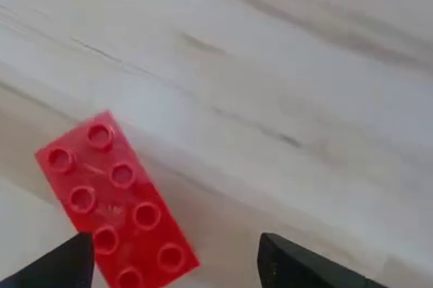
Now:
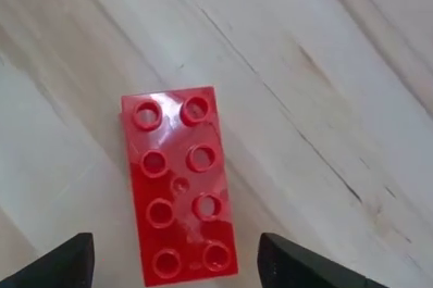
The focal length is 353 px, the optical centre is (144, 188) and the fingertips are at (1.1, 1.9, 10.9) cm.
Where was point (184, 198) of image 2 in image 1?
[122, 217]
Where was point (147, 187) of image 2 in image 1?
[85, 222]
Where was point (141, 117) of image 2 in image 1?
[59, 164]
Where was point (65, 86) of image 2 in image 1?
out of view
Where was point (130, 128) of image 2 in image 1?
[52, 177]
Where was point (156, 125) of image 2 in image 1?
[71, 165]
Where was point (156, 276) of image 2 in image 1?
out of view
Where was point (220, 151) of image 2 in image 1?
[136, 162]
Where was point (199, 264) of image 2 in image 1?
[158, 271]
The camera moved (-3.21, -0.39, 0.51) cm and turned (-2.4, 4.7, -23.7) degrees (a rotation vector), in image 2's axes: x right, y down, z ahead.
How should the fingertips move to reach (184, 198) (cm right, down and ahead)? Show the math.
Match in image 1: (122, 217)
Lens distortion: small
With the camera's turn undone = (122, 217) rotated by (2.4, -4.7, 23.7) degrees = (87, 185)
Shift in x = 87 − 184 = -97 px
Pixels from centre = 87 − 144 = -57 px
Depth = (focal length × move right − pixels from centre × move ahead) / shift = (353 × (-3.21) − (-57) × 0.51) / (-97) = (-1133.13 − (-29.07)) / (-97) = -1104.06 / (-97) = 11.4 cm
Right of the camera = (x − centre x) × depth / focal length = (184 − 144) × 11.4 / 353 = 1.3 cm
Down from the camera = (y − centre y) × depth / focal length = (198 − 188) × 11.4 / 353 = 0.3 cm
Offset = (right, down, depth) − fingertips = (1.3, 0.3, 11.4) − (1.1, 1.9, 10.9) = (0.2, -1.6, 0.5) cm
Would closing now pinch that exact spot? maybe
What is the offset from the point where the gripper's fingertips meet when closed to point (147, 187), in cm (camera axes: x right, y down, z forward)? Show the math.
Match in image 1: (85, 222)
Lens distortion: small
With the camera's turn undone = (85, 222) rotated by (2.4, -4.7, 23.7) degrees = (50, 175)
Shift in x = 50 − 147 = -97 px
Pixels from centre = 50 − 144 = -94 px
Depth = (focal length × move right − pixels from centre × move ahead) / shift = (353 × (-3.21) − (-94) × 0.51) / (-97) = (-1133.13 − (-47.94)) / (-97) = -1085.19 / (-97) = 11.2 cm
Right of the camera = (x − centre x) × depth / focal length = (147 − 144) × 11.2 / 353 = 0.1 cm
Down from the camera = (y − centre y) × depth / focal length = (187 − 188) × 11.2 / 353 = 0.0 cm
Offset = (right, down, depth) − fingertips = (0.1, 0.0, 11.2) − (1.1, 1.9, 10.9) = (-1.0, -1.9, 0.3) cm
Would closing now pinch that exact spot? maybe
